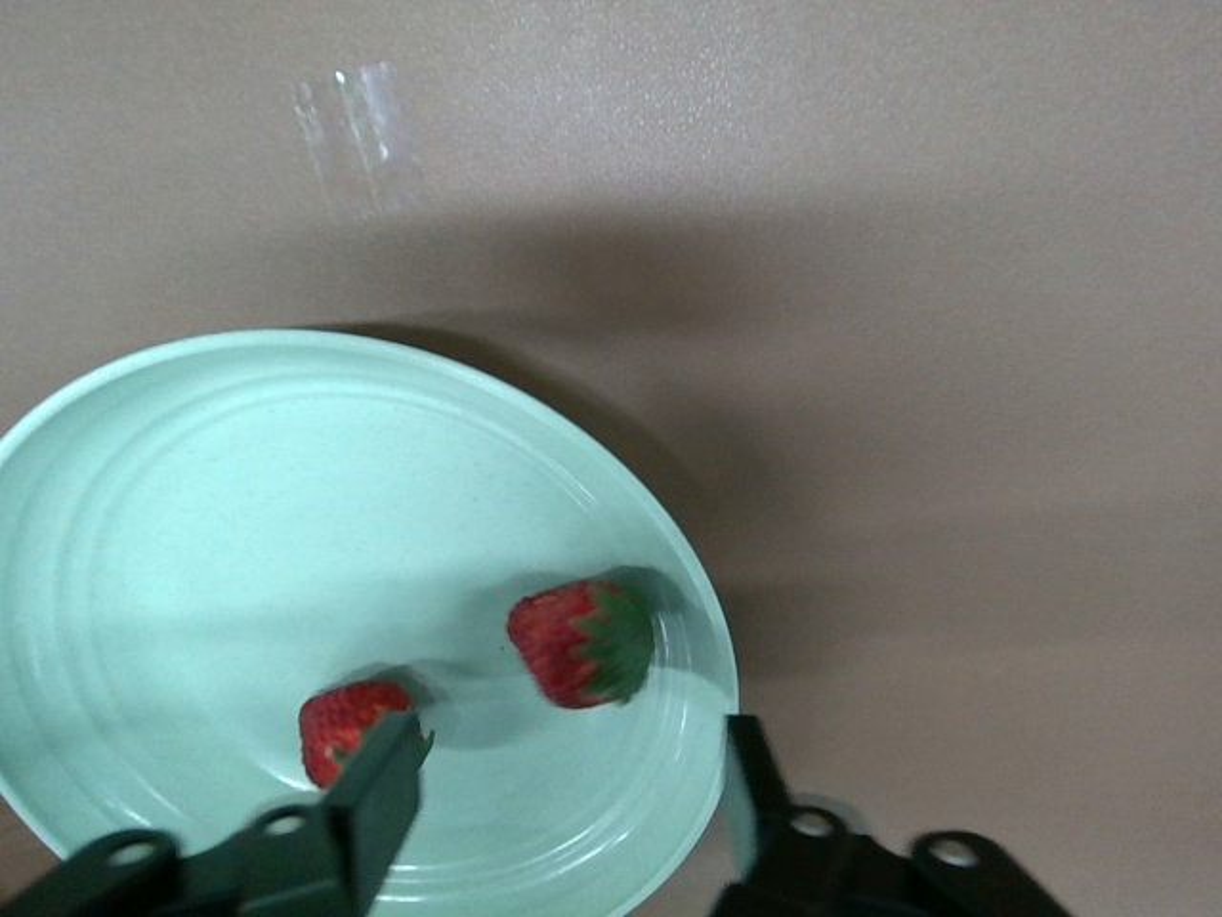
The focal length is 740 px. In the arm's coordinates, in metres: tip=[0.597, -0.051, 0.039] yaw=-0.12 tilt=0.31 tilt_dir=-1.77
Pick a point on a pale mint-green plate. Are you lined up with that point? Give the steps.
Pale mint-green plate: at (212, 478)
Spot straight below the gripper: (576, 694)
Error right in the image ~ -0.091 m
Error up in the image ~ 0.050 m
Image right, in the arm's axes = (cos(yaw), sin(yaw)) = (cos(-0.12), sin(-0.12)) = (0.993, -0.120)
Image up, in the arm's axes = (-sin(yaw), cos(yaw)) = (0.120, 0.993)
Move = error right * image right + error up * image up = -0.091 * (0.993, -0.120) + 0.050 * (0.120, 0.993) = (-0.084, 0.061) m
New position = tip + move = (0.597, -0.051) + (-0.084, 0.061) = (0.513, 0.010) m
Distance to move = sqrt((-0.084)**2 + 0.061**2) = 0.104 m
Lined up (within 0.02 m)? 0.104 >= 0.02, so no
